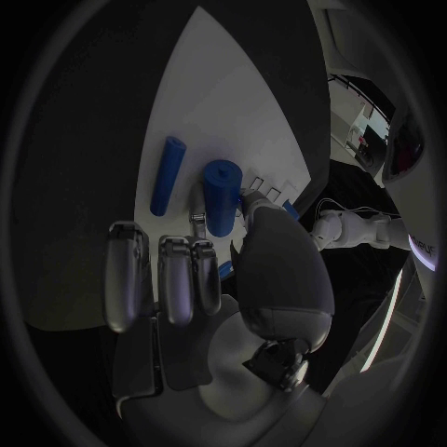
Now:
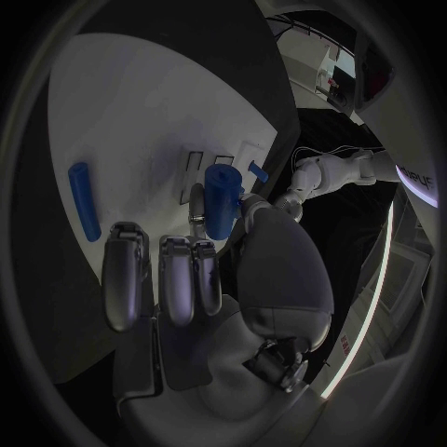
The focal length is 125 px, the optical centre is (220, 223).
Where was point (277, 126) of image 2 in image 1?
[312, 173]
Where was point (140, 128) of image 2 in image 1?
[226, 137]
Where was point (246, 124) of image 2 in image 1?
[292, 166]
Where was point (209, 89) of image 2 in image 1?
[278, 129]
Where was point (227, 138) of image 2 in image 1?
[277, 173]
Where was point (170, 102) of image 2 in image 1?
[253, 128]
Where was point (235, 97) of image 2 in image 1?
[292, 141]
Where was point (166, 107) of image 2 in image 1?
[249, 130]
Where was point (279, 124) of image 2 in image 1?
[314, 172]
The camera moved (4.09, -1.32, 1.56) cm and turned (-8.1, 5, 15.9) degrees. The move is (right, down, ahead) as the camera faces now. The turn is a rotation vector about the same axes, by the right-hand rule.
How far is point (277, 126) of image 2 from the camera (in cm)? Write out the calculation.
In image 1: (312, 173)
Lens distortion: too large to triangulate
Depth by eye ≈ 26.4 cm
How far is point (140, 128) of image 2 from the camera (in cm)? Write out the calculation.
In image 1: (226, 137)
Lens distortion: too large to triangulate
Depth by eye ≈ 7.5 cm
